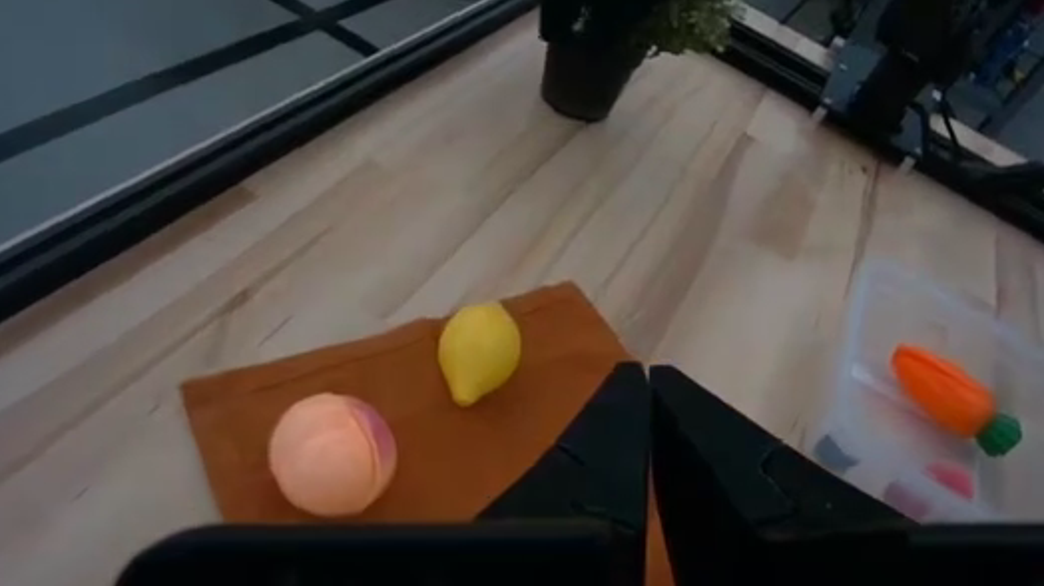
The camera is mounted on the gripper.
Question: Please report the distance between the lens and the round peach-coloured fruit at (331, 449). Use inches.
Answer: 10.6 in.

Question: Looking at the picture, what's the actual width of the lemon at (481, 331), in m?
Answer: 0.044 m.

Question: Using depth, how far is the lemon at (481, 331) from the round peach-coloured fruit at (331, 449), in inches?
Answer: 3.8 in.

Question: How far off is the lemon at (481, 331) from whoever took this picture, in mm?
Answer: 337 mm.

